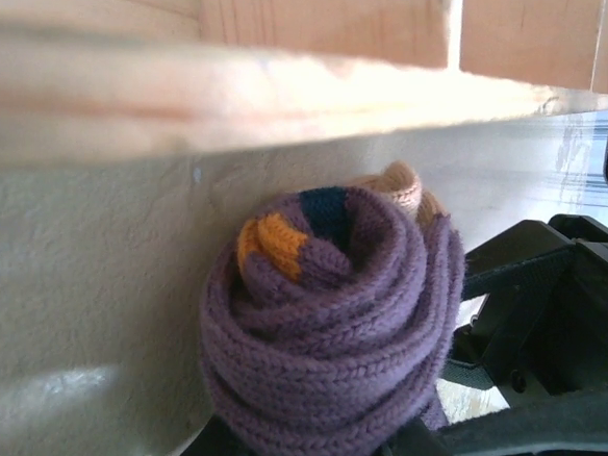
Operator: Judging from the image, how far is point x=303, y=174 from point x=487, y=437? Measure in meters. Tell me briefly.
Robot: Straight-line distance, point x=303, y=174 to point x=487, y=437: 0.074 m.
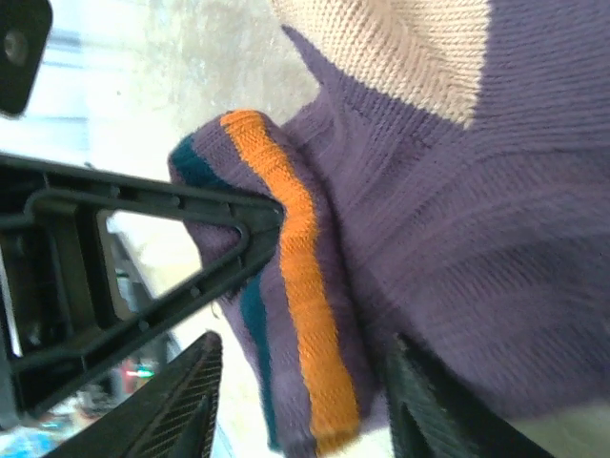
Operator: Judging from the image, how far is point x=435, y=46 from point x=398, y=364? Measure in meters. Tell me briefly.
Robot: Straight-line distance, point x=435, y=46 to point x=398, y=364: 0.067 m.
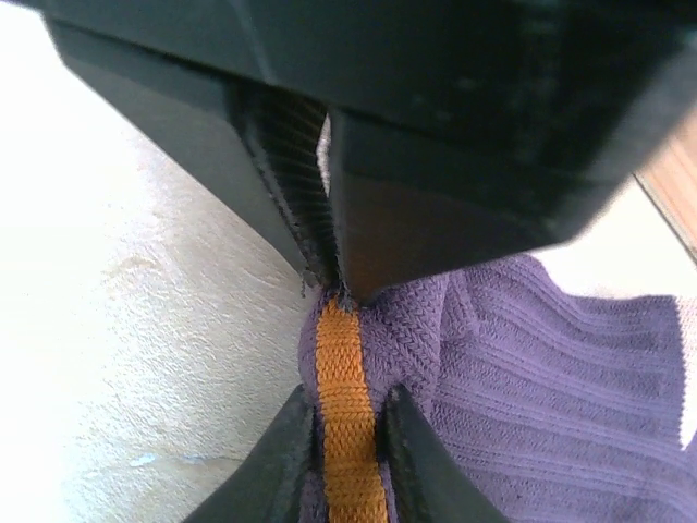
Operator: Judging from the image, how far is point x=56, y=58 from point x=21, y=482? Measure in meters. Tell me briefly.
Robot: Straight-line distance, point x=56, y=58 to point x=21, y=482: 0.103 m.
